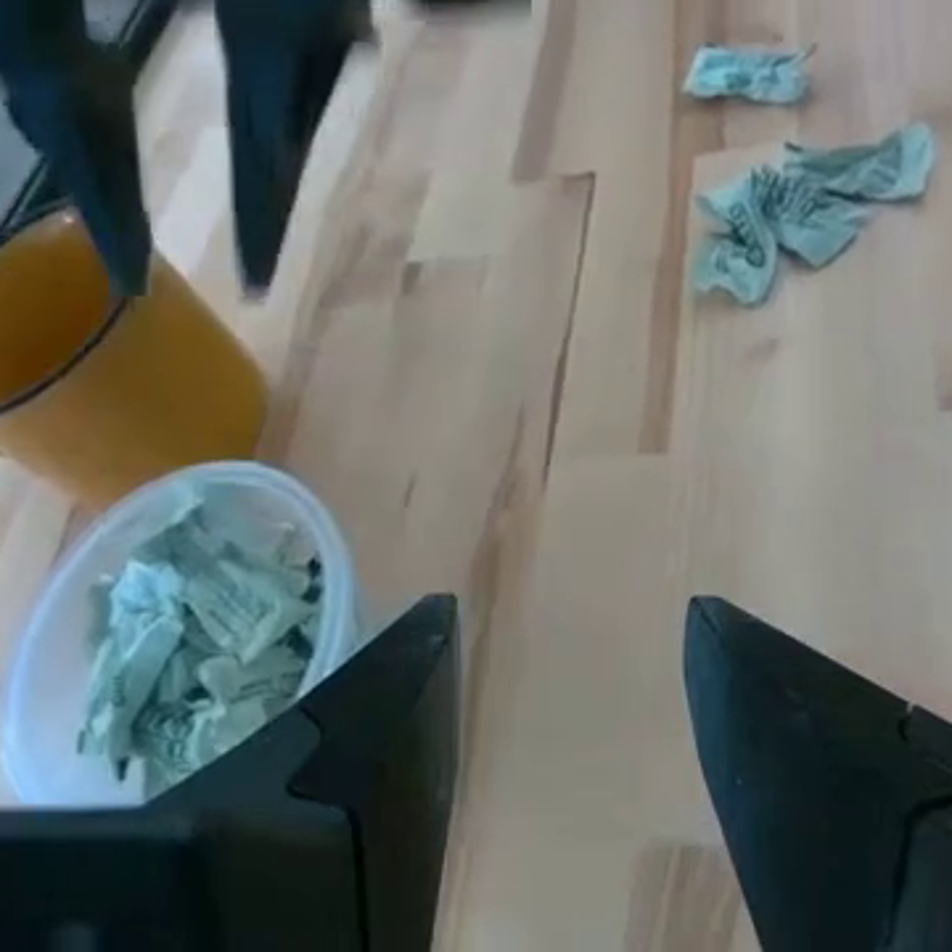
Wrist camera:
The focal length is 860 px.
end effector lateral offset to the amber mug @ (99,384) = 6 in to the left
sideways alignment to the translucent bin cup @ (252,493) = 3 in to the left
